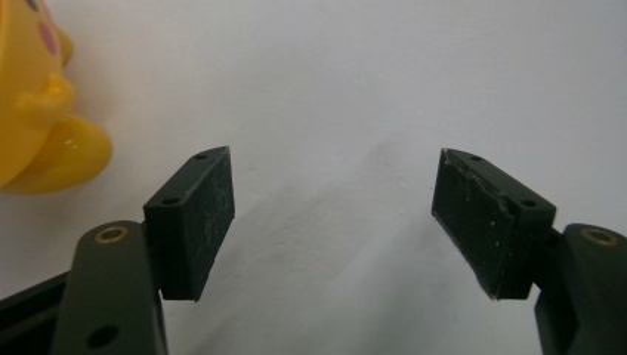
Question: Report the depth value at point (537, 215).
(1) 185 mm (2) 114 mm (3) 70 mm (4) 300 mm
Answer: (3)

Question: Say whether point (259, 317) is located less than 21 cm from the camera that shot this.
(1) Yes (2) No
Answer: (1)

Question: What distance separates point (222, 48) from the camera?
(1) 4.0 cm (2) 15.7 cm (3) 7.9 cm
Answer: (2)

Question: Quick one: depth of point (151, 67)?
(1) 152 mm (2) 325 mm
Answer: (1)

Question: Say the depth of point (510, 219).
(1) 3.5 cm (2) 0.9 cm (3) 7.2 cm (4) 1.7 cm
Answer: (3)

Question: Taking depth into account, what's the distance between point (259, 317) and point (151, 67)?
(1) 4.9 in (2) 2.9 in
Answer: (1)

